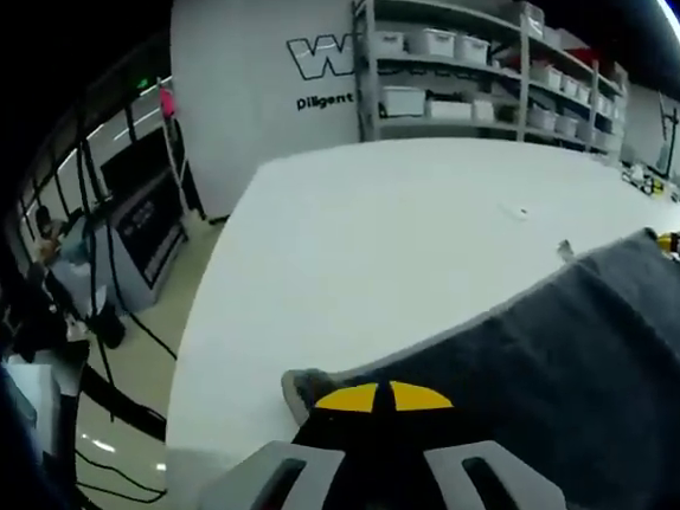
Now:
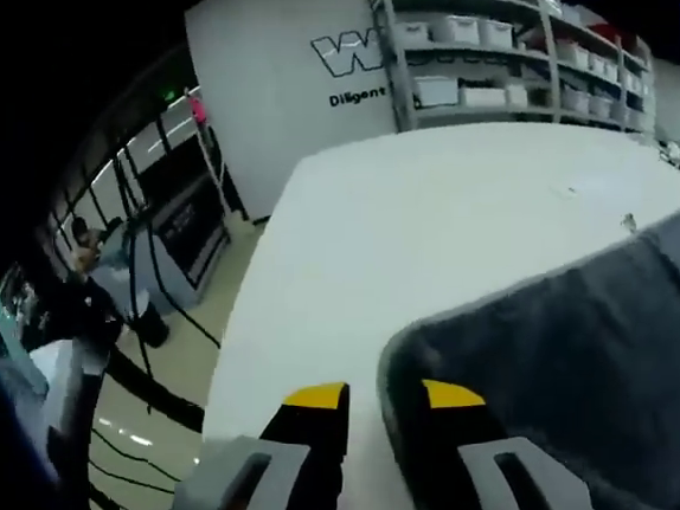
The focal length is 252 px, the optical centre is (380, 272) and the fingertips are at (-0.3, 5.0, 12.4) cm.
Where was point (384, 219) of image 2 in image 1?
[331, 232]
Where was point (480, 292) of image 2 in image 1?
[421, 323]
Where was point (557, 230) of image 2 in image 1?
[500, 251]
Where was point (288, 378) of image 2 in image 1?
[237, 388]
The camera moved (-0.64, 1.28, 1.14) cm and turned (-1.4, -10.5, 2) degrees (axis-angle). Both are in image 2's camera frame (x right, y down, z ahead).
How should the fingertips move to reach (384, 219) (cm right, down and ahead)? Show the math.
Same point in image 1: (331, 232)
Lens distortion: small
With the camera's turn undone = (331, 232) rotated by (1.4, 10.5, -2) degrees = (376, 227)
Disparity in x = 376 - 384 = -8 px, too small to triangulate
Depth by eye ≈ 31.3 cm
Right of the camera = (x - centre x) · depth / focal length = (384 - 380) · 31.3 / 252 = 0.5 cm
Down from the camera = (y - centre y) · depth / focal length = (219 - 272) · 31.3 / 252 = -6.6 cm
Offset = (right, down, depth) - fingertips = (0.5, -6.6, 31.3) - (-0.3, 5.0, 12.4) = (0.8, -11.6, 18.9) cm
Between the fingers? no
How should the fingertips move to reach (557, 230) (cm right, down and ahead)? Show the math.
Same point in image 1: (500, 251)
Lens distortion: too large to triangulate
Depth by eye ≈ 23.3 cm
Right of the camera ≈ 20.3 cm
Down from the camera ≈ -4.8 cm
Offset = (right, down, depth) - fingertips = (20.3, -4.8, 23.3) - (-0.3, 5.0, 12.4) = (20.6, -9.8, 10.9) cm
Between the fingers? no
